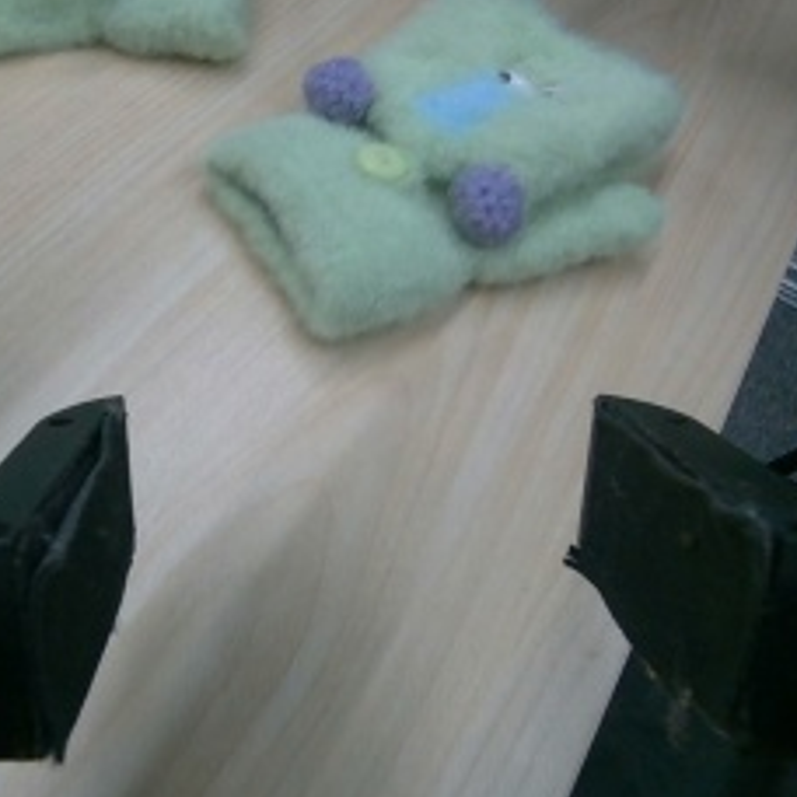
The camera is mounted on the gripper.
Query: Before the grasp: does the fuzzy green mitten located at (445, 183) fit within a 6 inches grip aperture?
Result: yes
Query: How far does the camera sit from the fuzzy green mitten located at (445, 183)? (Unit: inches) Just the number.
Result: 6.4
